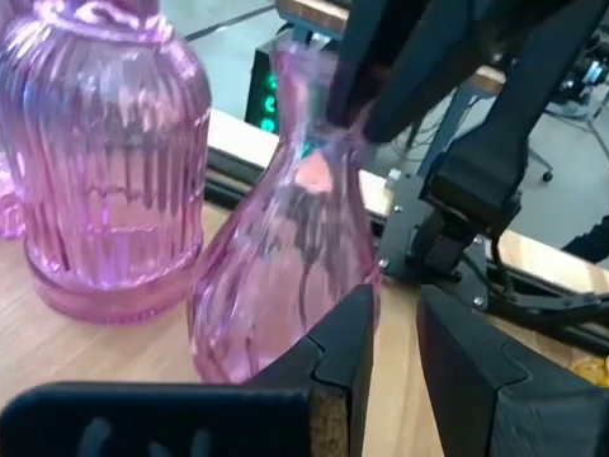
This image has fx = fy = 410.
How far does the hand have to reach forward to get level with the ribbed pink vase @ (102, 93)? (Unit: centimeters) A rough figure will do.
around 2 centimeters

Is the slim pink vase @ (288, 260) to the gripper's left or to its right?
left

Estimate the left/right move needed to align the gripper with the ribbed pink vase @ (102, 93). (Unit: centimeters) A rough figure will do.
8 centimeters left

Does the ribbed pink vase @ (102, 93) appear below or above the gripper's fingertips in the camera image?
above

